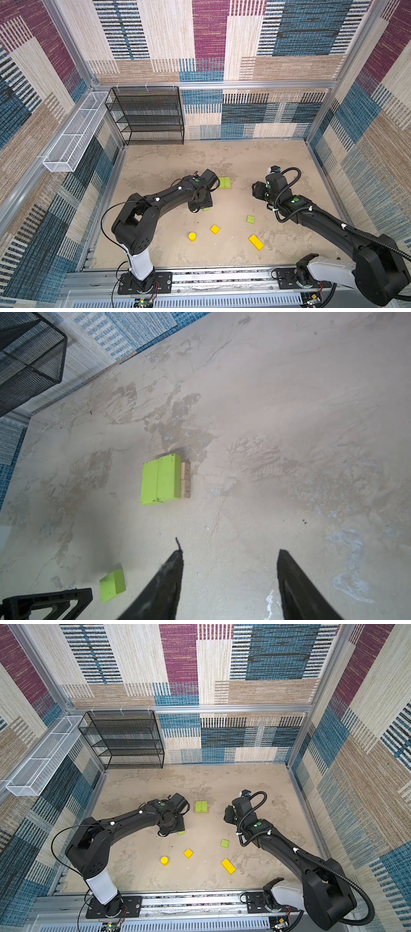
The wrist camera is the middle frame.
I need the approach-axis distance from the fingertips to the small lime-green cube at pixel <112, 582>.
92 millimeters
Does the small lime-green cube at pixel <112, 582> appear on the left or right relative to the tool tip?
left
